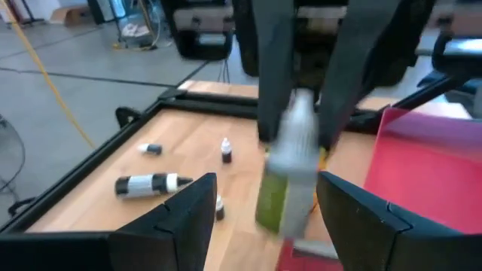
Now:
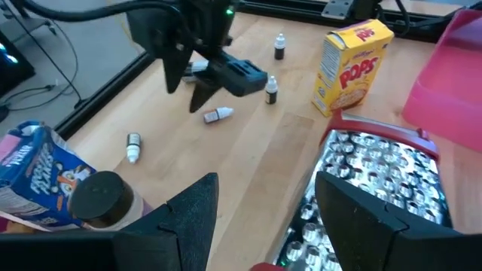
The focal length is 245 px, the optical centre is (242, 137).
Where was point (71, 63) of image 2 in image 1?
[15, 157]
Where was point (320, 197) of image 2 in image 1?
on the gripper
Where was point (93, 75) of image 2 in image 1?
[41, 169]
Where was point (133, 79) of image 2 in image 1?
[59, 200]
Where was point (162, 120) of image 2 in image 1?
hidden
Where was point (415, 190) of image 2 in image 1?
out of view
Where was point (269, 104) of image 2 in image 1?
[217, 221]
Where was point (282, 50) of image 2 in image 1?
[229, 154]
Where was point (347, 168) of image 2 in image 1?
out of view
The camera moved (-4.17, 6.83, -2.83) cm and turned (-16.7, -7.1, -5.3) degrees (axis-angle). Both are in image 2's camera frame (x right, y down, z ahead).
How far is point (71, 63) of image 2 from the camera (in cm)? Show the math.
Match in image 1: (15, 157)
Lens distortion: small
Corrected for the turn = (15, 157) rotated by (16.7, 7.1, 5.3) degrees = (63, 68)
Disparity in x = 63 - 71 = -8 px, too small to triangulate
Depth ≈ 206.3 cm
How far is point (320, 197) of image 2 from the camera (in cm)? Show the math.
Match in image 1: it moves with the camera, so can't triangulate
Depth ≈ 10.0 cm
